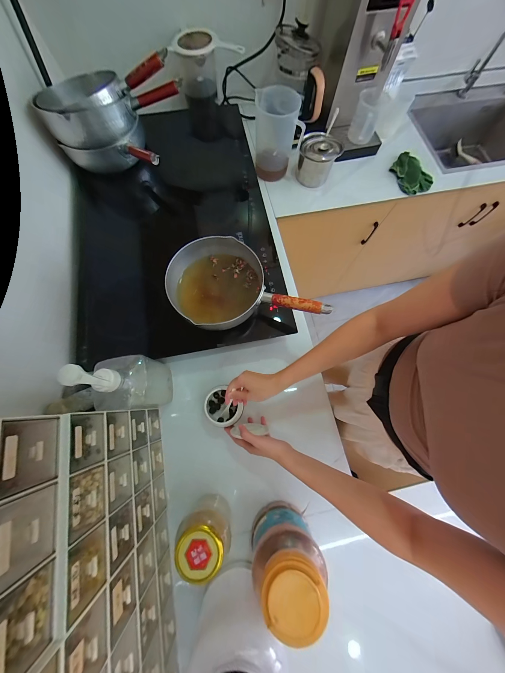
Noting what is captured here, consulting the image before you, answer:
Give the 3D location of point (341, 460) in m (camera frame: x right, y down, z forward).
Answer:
(0.228, 0.320, 0.574)

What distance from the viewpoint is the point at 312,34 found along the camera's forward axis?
0.736 m

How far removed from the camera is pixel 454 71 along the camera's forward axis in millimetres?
1056

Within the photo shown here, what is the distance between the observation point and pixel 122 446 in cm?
41.8

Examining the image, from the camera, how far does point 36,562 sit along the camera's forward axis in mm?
246

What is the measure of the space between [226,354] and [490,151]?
179.9 centimetres

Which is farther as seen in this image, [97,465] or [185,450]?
[185,450]

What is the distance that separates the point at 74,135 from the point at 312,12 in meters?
0.787

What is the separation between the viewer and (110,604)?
311mm

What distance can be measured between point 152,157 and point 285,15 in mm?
757

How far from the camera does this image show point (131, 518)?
0.389 meters

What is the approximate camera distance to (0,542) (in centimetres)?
20.1

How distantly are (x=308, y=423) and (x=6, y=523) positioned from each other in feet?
1.811

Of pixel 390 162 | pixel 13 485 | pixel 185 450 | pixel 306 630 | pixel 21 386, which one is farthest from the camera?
pixel 390 162

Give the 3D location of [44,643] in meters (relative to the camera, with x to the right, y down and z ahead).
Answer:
(-0.213, 0.315, 0.229)

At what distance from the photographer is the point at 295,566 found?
35.7 centimetres

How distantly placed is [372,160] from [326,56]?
385 mm

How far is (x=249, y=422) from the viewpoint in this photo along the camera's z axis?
571mm

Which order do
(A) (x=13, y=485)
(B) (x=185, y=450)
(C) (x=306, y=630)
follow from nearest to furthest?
1. (A) (x=13, y=485)
2. (C) (x=306, y=630)
3. (B) (x=185, y=450)

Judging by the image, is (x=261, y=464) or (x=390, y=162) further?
(x=390, y=162)

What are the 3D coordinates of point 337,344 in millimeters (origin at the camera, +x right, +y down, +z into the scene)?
(161, 16, 422)

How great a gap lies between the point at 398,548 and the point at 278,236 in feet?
2.791

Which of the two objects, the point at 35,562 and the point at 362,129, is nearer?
the point at 35,562
